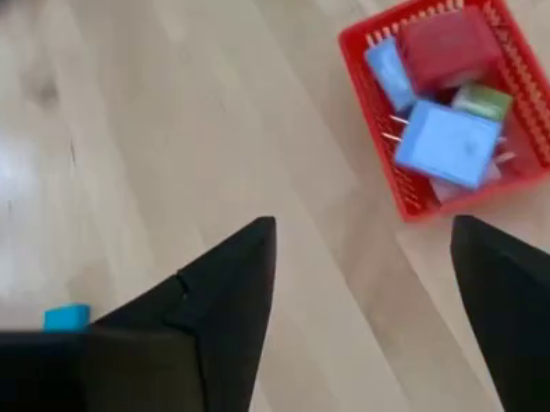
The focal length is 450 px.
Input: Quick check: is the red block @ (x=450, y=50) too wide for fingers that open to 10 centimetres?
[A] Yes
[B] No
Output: B
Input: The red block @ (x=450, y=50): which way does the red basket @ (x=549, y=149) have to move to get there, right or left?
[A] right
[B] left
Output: B
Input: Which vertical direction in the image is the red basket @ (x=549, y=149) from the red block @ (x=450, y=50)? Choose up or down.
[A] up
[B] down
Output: B
